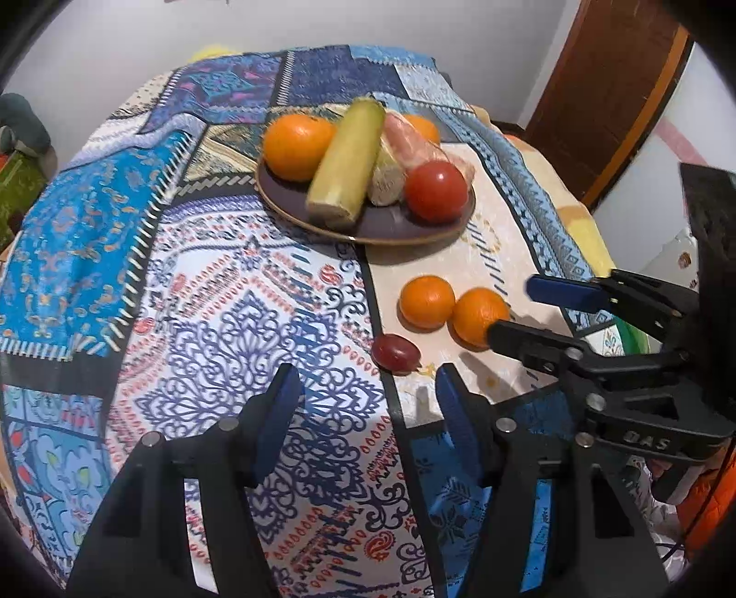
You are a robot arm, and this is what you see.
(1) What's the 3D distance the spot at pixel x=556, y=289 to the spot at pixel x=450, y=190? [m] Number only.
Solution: 0.101
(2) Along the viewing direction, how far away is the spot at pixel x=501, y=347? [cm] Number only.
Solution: 12.5
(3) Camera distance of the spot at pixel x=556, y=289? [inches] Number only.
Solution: 5.8
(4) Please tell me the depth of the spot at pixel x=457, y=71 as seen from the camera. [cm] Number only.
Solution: 121.6
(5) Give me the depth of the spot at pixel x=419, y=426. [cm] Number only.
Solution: 14.0
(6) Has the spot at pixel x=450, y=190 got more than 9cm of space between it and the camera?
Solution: yes
